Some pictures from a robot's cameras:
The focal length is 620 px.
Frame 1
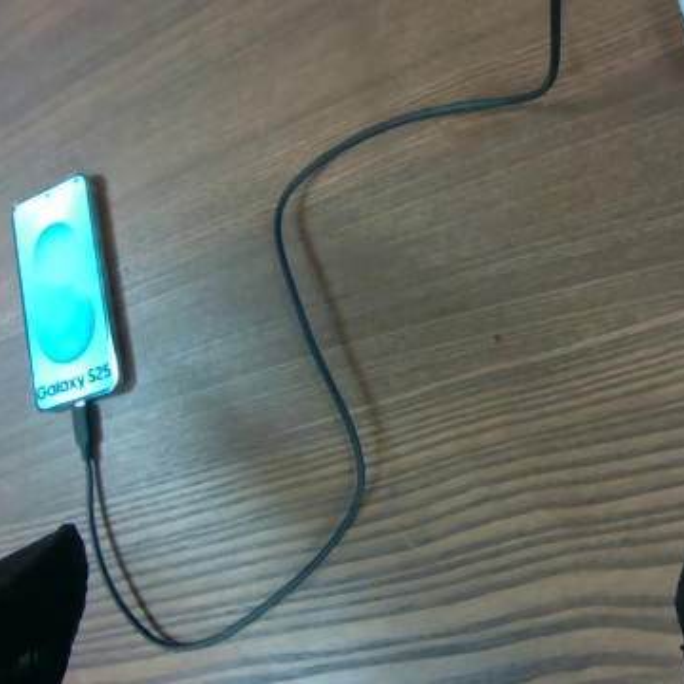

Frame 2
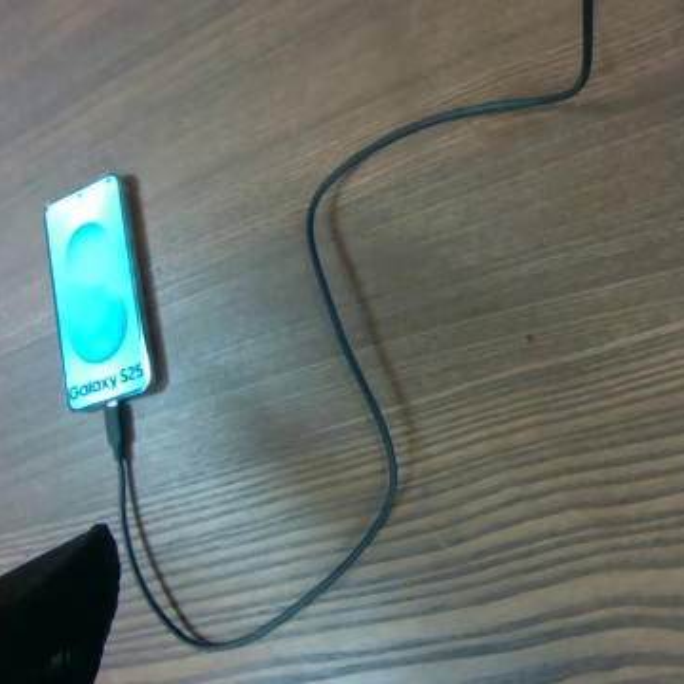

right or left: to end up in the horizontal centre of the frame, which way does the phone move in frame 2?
right
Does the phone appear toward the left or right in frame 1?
left
